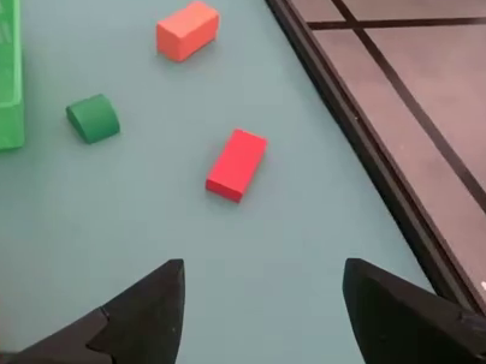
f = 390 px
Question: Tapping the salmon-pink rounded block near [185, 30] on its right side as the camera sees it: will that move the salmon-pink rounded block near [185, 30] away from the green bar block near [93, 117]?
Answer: no

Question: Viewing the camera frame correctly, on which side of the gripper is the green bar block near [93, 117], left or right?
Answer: left

